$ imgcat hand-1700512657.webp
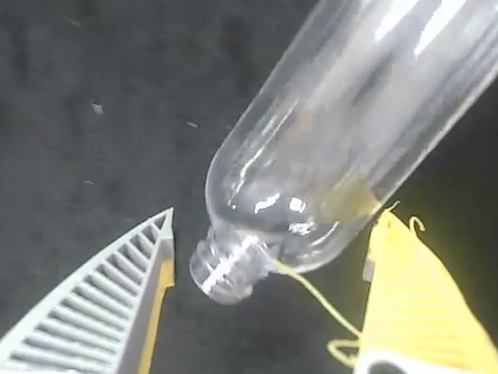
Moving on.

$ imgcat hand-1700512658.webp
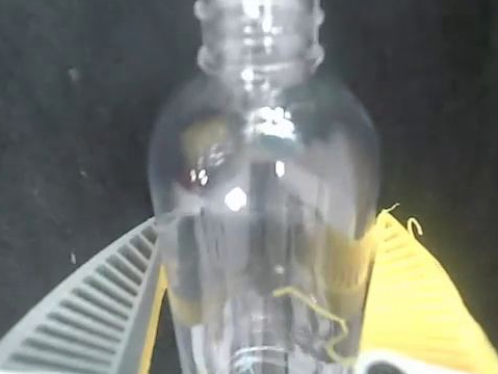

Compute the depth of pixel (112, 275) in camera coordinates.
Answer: Estimated at 101 millimetres.
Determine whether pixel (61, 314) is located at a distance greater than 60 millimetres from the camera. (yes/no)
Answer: yes
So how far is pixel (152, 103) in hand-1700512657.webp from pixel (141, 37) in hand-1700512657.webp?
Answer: approx 21 millimetres
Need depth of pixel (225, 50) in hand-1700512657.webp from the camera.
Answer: I'd estimate 142 millimetres.
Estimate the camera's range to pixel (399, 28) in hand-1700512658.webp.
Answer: Around 94 millimetres.
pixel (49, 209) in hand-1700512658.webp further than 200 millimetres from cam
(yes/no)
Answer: no
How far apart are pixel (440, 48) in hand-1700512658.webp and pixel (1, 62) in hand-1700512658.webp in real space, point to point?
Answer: ~88 millimetres
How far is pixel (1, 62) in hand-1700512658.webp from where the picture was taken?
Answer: 91 millimetres, roughly.
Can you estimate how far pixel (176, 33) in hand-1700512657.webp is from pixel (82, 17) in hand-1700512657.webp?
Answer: Around 32 millimetres.
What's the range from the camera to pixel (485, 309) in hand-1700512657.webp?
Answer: Roughly 146 millimetres from the viewpoint.
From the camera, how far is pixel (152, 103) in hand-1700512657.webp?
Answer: 151 millimetres or so.
